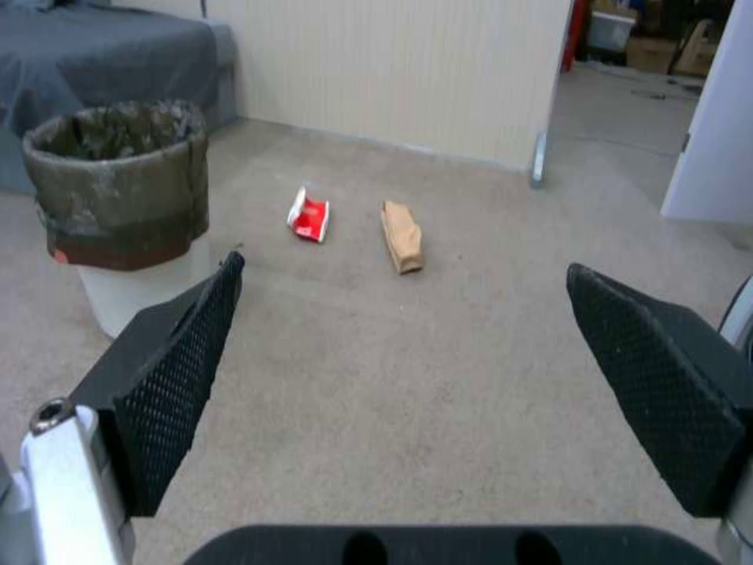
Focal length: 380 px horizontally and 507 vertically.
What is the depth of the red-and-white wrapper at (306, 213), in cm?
94.0
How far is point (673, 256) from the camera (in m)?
1.041
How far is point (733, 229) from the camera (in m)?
1.196
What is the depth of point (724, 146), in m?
1.139
